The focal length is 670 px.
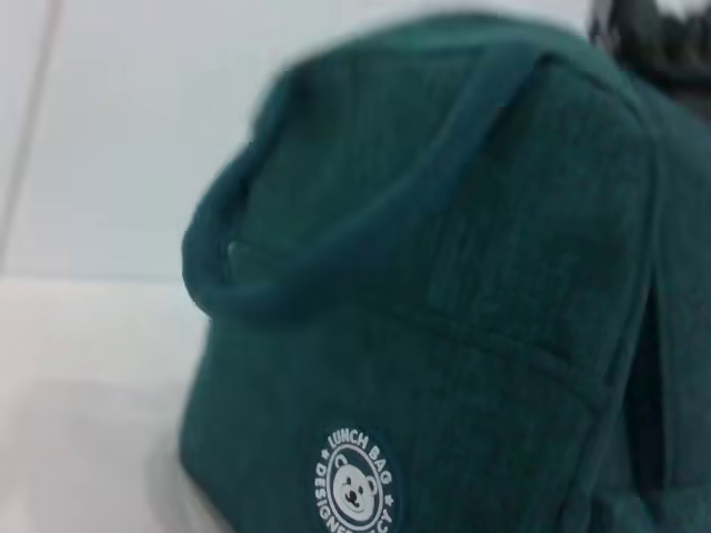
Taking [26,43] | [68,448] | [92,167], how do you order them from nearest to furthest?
[68,448]
[26,43]
[92,167]

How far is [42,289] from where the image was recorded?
0.446m

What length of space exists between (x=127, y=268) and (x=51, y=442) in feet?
0.848

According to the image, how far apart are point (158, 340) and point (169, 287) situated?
0.105 m

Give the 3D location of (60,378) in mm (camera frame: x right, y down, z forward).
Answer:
(-148, 56, 351)

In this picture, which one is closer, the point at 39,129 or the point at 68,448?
the point at 68,448

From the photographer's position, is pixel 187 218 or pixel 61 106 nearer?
pixel 61 106

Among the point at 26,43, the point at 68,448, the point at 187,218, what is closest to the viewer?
the point at 68,448

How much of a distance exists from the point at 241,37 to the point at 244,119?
0.224 feet

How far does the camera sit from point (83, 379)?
0.359m

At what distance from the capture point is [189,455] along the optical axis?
0.314 m

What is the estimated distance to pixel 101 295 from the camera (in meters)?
0.470

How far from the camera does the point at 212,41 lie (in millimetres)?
525

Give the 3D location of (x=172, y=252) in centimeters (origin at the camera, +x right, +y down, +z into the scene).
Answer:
(-15.0, -1.5, 58.0)

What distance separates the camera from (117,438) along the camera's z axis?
31.7cm

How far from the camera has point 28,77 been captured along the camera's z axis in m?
0.427

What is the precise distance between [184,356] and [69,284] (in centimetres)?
10.5

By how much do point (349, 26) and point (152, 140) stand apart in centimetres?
23.2

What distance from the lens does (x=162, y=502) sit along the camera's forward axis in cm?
28.5

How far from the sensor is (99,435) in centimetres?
31.4

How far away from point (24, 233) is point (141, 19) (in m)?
0.168

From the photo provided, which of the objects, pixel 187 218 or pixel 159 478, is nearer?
pixel 159 478

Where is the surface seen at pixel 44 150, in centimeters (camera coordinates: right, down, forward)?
(-20.2, -8.0, 45.5)
